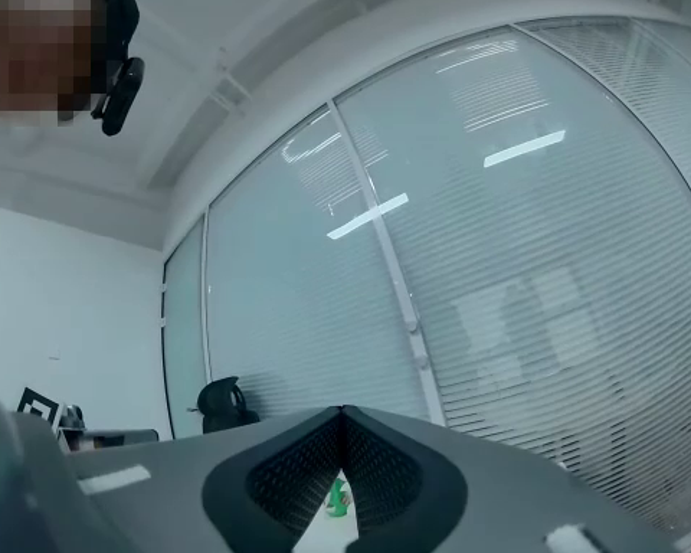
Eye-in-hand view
depth of the spot at pixel (x=259, y=138) (cm) = 128.2
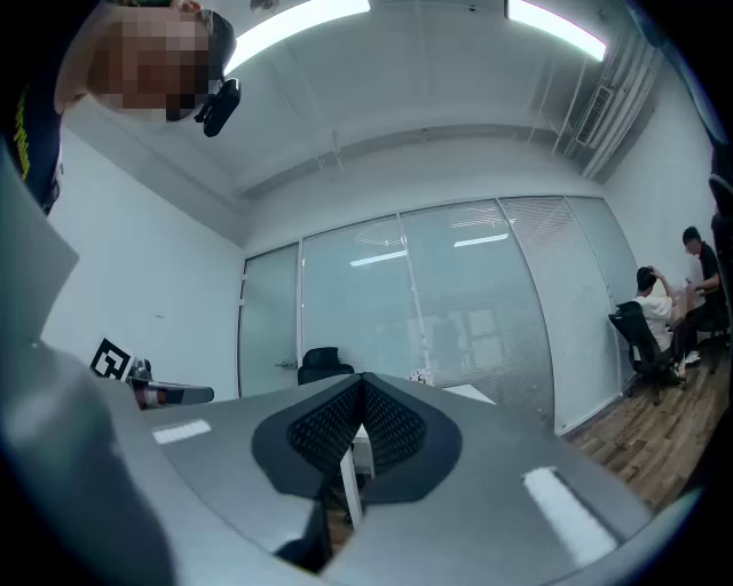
depth of the spot at pixel (x=283, y=380) (cm) = 146.6
